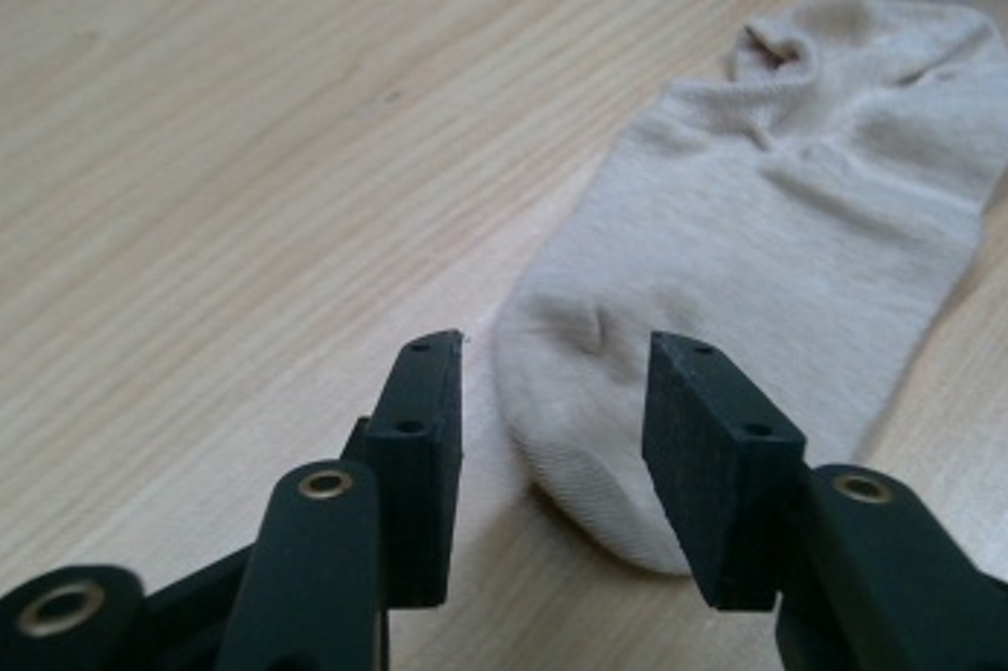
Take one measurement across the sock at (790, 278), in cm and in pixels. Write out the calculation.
Actual size ≈ 8.8 cm
Edges: (610, 152), (907, 360)
Size in the image = sqrt((907 - 610)^2 + (360 - 152)^2) = 363 px
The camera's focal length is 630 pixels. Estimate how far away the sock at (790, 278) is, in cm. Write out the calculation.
Depth = focal length * actual size / size in the image = 630 * 8.8 / 363 = 15.3 cm
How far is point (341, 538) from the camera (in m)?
0.06
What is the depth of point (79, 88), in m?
0.21
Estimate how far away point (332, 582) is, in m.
0.05
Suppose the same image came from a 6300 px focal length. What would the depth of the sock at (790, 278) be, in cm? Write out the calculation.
Depth = focal length * actual size / size in the image = 6300 * 8.8 / 363 = 152.7 cm
